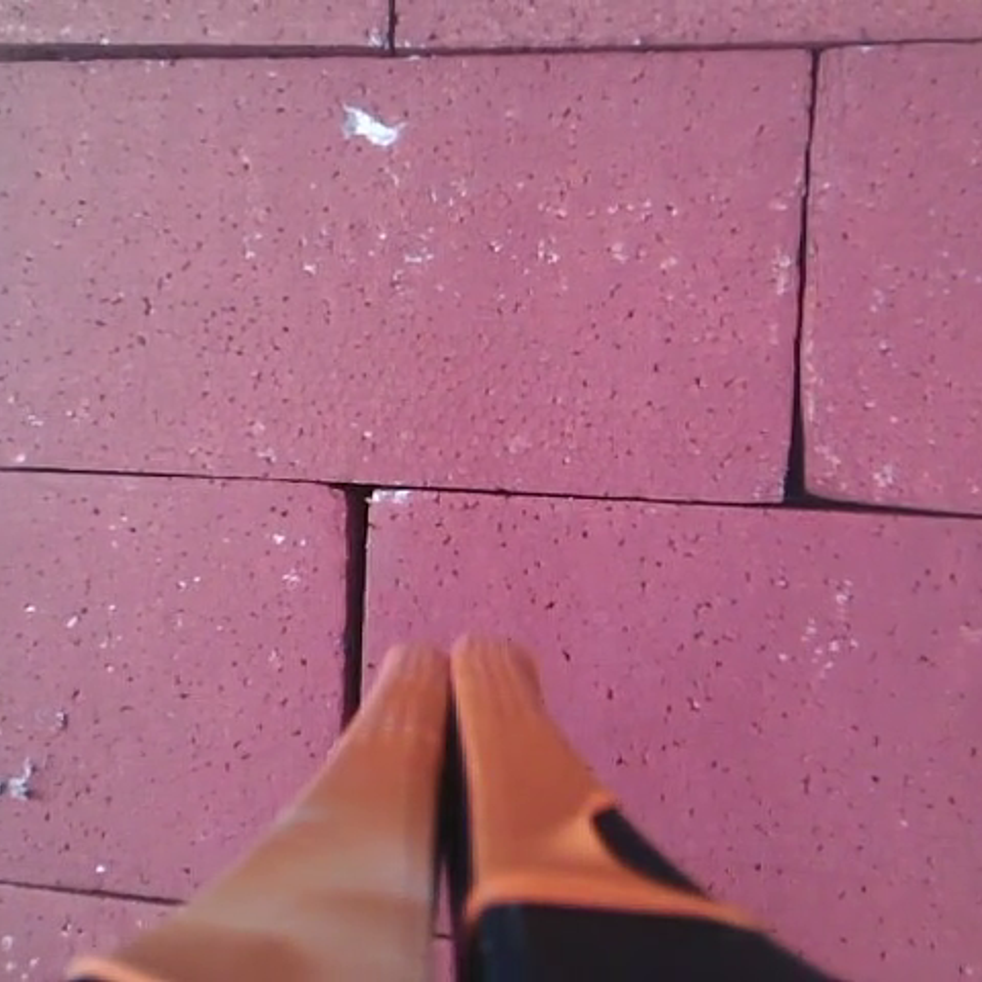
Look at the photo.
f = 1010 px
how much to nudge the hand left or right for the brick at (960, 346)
128 millimeters to the right
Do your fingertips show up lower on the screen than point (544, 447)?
Yes
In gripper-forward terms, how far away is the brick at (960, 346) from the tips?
About 144 millimeters
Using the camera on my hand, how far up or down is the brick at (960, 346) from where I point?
7 millimeters up
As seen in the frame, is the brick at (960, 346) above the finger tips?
Yes
